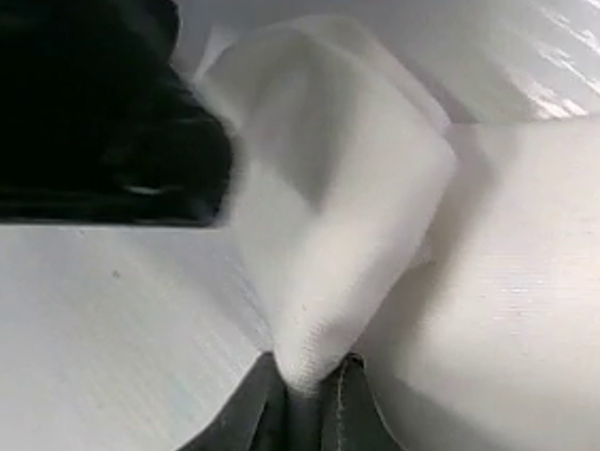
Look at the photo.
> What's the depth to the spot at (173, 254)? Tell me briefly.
Maybe 6.8 in.
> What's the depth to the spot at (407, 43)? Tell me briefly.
Maybe 5.6 in.
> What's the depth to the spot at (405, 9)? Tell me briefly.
Maybe 5.6 in.
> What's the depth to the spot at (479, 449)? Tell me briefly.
Maybe 5.5 in.
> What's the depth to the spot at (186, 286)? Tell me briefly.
Maybe 6.8 in.
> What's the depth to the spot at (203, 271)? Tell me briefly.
Maybe 6.7 in.
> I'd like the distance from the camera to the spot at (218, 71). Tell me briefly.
Roughly 5.5 in from the viewpoint.
